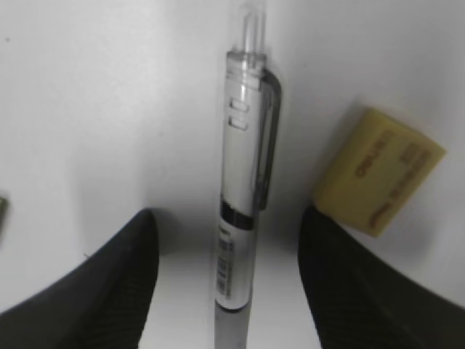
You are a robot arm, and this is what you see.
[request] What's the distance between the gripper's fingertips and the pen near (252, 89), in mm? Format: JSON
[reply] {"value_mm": 55}
